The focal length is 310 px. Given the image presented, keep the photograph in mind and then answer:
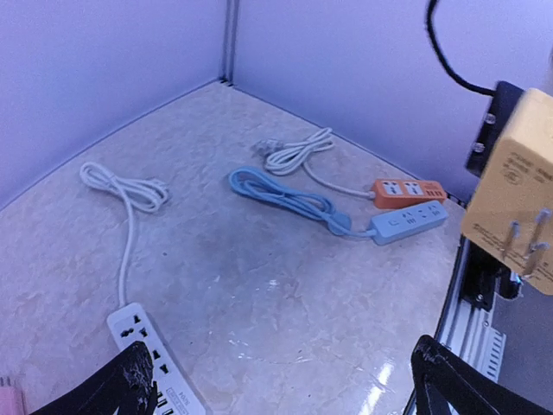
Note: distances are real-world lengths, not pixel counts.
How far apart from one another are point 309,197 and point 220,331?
0.892 feet

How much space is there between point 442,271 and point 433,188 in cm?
18.0

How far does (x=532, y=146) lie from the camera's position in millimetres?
78

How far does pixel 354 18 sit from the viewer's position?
1.825ft

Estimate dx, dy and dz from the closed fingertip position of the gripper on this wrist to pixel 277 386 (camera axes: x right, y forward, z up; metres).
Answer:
(-0.001, 0.223, -0.160)

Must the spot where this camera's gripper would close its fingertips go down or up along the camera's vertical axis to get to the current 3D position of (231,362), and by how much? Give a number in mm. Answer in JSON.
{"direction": "down", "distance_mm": 133}

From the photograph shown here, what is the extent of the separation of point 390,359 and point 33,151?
69.3 centimetres

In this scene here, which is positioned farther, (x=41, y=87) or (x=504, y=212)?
(x=41, y=87)

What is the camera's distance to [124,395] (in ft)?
0.244

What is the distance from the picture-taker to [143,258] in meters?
0.403

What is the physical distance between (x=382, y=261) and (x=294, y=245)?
143 mm

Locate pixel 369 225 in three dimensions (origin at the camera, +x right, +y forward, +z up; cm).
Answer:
(15.7, 50.6, -3.0)

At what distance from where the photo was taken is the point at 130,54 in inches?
21.06

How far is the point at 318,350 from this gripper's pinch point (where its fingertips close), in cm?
29.5

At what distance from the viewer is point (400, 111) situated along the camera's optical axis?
625mm

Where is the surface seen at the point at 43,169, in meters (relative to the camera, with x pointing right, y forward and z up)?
(-0.469, 0.485, 0.076)

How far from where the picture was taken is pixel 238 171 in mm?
514

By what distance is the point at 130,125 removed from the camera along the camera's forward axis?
602 mm

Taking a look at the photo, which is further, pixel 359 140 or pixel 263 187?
pixel 359 140

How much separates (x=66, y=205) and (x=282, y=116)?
1.650 ft

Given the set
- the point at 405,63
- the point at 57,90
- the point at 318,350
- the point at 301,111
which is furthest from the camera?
the point at 301,111

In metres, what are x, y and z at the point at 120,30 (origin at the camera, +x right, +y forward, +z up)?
(-0.310, 0.478, 0.350)

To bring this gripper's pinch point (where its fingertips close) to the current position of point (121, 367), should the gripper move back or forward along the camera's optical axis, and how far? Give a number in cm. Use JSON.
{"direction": "back", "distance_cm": 2.0}

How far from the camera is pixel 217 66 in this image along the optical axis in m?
0.787

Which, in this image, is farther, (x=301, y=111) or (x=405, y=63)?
(x=301, y=111)

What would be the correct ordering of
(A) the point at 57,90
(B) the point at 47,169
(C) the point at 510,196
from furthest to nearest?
(B) the point at 47,169, (A) the point at 57,90, (C) the point at 510,196

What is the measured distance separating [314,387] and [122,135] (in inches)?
22.97
